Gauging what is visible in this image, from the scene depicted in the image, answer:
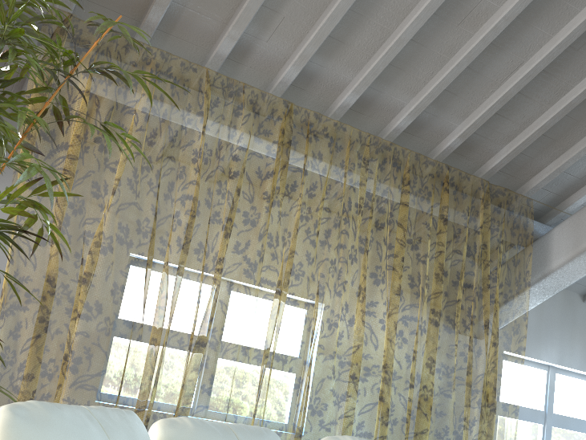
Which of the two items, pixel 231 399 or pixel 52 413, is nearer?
pixel 52 413

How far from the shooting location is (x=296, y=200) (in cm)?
989

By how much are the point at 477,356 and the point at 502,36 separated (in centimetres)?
641

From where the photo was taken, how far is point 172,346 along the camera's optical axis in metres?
9.19

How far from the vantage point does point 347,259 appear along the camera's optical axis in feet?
26.9

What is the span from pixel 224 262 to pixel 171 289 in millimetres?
801

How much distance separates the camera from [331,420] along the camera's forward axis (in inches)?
344

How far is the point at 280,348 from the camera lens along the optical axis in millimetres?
9288

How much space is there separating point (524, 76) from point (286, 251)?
5602 millimetres

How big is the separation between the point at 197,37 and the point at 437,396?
6563 millimetres

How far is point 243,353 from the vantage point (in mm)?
8795

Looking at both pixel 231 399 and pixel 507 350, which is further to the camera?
pixel 507 350

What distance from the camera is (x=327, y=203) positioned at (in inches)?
383

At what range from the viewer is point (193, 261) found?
9.52m

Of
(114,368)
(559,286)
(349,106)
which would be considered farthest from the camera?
(114,368)

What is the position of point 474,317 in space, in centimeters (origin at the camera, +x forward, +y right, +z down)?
(932, 237, 127)

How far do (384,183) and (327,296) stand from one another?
5.93 ft

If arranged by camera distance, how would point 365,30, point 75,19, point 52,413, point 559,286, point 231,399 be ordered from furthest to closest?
point 75,19, point 231,399, point 559,286, point 365,30, point 52,413

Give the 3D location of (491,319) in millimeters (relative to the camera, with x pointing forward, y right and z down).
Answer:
(9777, 2705, 1352)

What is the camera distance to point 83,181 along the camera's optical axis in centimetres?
966

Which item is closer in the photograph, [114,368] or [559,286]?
[559,286]

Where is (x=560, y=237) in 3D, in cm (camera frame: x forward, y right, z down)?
(512, 192, 12)

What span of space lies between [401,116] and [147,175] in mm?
5875
